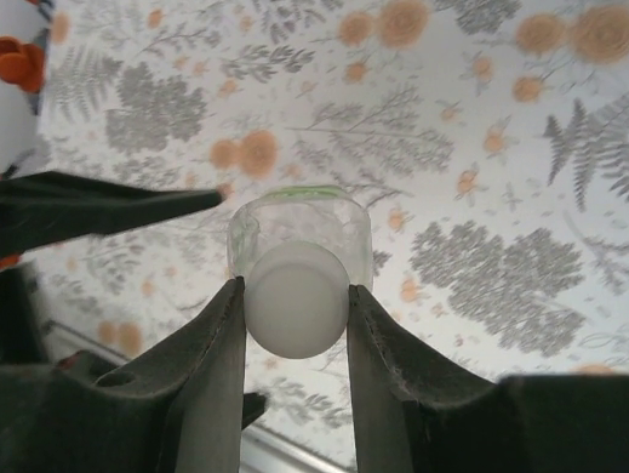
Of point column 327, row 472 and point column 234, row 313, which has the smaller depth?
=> point column 234, row 313
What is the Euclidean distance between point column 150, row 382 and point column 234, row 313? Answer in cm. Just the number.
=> 4.6
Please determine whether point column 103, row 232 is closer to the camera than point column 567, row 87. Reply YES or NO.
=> YES
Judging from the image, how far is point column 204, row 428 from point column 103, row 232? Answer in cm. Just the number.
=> 10.9
